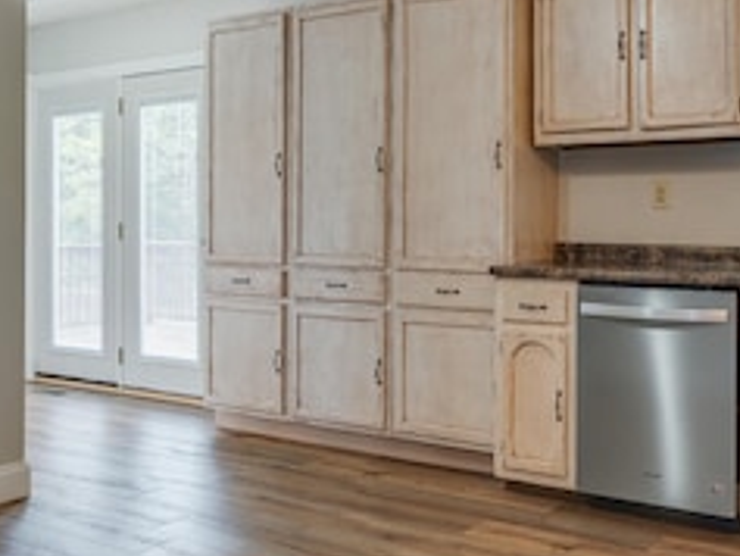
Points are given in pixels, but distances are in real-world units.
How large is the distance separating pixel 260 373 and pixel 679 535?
7.38ft

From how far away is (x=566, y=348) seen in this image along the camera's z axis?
12.0ft

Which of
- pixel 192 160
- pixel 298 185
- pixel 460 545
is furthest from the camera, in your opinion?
pixel 192 160

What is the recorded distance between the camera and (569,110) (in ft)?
12.7

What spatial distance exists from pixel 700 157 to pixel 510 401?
4.24 ft

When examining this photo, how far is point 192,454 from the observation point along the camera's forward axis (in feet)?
14.8

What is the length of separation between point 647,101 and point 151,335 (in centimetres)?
360

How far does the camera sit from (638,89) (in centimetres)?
367

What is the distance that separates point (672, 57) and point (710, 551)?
1.82 meters

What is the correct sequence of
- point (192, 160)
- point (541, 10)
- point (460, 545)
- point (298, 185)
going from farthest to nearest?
1. point (192, 160)
2. point (298, 185)
3. point (541, 10)
4. point (460, 545)

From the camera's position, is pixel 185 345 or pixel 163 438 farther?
pixel 185 345

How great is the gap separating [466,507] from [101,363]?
3.44m

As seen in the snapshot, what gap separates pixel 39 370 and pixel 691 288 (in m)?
4.85

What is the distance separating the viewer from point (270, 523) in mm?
3488

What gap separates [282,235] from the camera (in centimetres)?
469

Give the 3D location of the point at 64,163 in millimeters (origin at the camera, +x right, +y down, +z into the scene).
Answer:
(-2007, -778, 6525)

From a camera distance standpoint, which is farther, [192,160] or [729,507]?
[192,160]

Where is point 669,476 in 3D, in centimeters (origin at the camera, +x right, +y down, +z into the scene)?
(109, 71, 337)

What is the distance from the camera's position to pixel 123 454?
180 inches

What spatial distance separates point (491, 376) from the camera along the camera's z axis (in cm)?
400

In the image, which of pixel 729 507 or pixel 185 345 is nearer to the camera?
pixel 729 507

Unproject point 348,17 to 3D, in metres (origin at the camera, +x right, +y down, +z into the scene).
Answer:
(-0.09, -1.23, 4.40)

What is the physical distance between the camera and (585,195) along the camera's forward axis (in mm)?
4205
